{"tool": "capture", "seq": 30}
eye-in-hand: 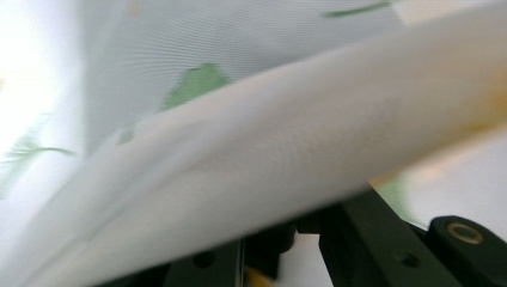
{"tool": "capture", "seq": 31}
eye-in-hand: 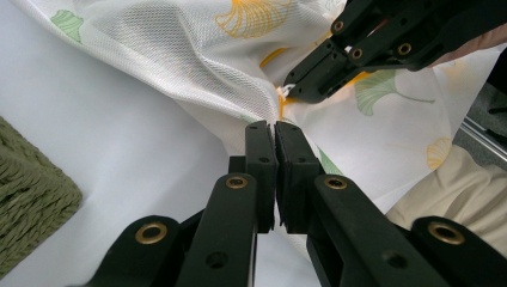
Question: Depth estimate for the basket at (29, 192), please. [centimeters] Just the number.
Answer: 10.9

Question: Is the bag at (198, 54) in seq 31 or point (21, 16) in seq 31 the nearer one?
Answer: bag at (198, 54) in seq 31

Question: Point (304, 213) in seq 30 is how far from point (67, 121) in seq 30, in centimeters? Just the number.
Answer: 16.2

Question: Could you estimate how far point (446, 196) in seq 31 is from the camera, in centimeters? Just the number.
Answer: 27.4

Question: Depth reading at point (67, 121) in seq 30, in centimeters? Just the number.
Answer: 16.3

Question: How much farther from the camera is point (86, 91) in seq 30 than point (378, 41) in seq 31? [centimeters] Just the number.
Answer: 4.8

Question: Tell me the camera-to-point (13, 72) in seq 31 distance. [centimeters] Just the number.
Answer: 17.6

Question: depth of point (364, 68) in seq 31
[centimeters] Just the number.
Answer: 13.1

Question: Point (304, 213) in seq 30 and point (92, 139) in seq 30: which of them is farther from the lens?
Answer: point (92, 139) in seq 30

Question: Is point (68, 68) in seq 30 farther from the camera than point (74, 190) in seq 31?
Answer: Yes

